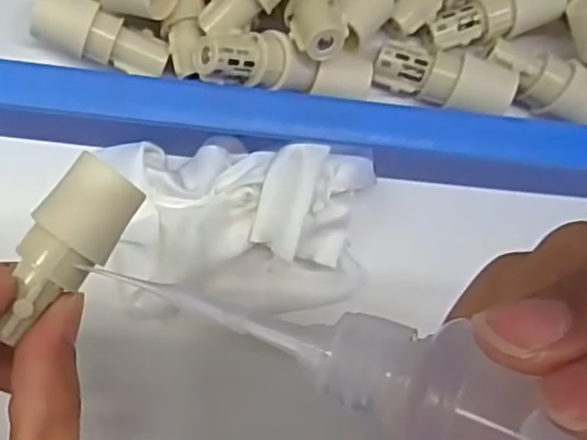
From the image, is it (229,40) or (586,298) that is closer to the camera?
(586,298)

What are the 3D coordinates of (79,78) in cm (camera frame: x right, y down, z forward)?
(-8.4, -5.6, 25.4)

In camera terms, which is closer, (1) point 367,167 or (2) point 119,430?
(2) point 119,430

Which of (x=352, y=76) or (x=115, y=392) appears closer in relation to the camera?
(x=115, y=392)

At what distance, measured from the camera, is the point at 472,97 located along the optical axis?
29.5cm

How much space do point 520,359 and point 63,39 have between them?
0.20 meters

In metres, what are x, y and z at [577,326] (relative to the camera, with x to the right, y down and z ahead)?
(0.044, 0.018, 0.120)

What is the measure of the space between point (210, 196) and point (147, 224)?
0.03 metres

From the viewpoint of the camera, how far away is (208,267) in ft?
0.82

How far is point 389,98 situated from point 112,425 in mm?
178

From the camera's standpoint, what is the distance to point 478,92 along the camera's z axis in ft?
0.97

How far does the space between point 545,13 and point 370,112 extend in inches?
3.59

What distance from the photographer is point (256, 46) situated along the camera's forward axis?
0.26m

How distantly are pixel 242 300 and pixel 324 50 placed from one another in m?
0.10

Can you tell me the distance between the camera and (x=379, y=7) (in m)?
0.29

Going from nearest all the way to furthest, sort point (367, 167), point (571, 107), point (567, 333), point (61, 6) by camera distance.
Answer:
point (567, 333) < point (61, 6) < point (367, 167) < point (571, 107)

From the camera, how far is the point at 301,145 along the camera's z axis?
25.7 centimetres

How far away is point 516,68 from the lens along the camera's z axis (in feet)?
0.98

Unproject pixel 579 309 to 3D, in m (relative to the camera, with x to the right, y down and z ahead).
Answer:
(0.045, 0.015, 0.121)

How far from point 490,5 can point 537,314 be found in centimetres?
21.2

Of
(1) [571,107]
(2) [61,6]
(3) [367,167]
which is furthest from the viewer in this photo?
(1) [571,107]

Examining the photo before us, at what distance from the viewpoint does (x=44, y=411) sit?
0.514 feet

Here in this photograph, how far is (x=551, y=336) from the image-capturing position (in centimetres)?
11.9
